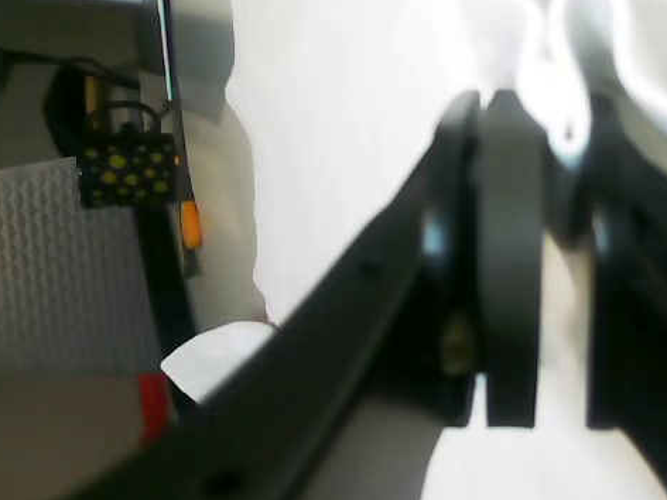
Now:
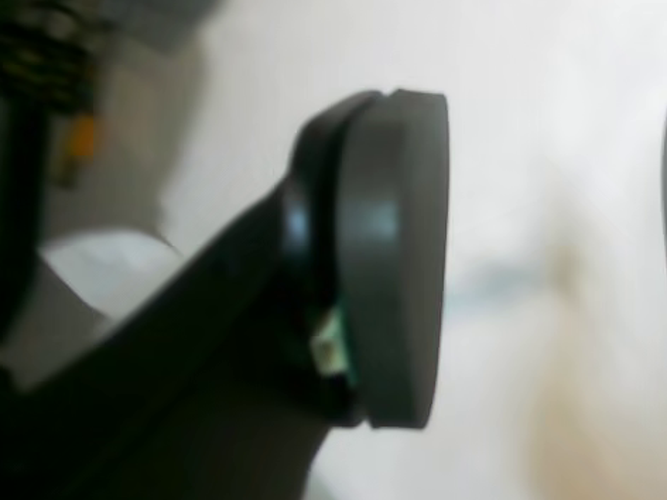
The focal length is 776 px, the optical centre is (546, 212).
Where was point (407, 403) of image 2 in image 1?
on the gripper
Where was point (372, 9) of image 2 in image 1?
[347, 23]
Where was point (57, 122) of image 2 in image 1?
[171, 211]
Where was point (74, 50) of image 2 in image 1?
[155, 139]
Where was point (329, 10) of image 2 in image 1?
[315, 37]
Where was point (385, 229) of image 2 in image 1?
moved
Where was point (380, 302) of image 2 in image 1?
on the gripper
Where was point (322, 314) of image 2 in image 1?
on the gripper
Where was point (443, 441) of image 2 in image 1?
out of view
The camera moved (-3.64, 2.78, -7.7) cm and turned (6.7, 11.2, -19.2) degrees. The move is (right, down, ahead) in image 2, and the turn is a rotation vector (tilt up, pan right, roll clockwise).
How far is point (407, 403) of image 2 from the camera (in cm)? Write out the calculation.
Same point in image 1: it moves with the camera, so can't triangulate
Depth by eye ≈ 9.5 cm
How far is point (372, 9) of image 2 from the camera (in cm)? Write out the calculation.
Same point in image 1: (347, 23)
Lens distortion: small
Corrected for the turn = (347, 23) rotated by (-6.7, -11.2, 19.2) degrees = (249, 24)
Disparity in x = 249 - 372 = -123 px
Pixels from centre = 249 - 546 = -297 px
Depth = (focal length * move right - pixels from centre * move ahead) / disparity = (776 * (-3.64) - (-297) * (-7.7)) / (-123) = (-2824.64 - 2286.9) / (-123) = -5111.54 / (-123) = 41.6 cm
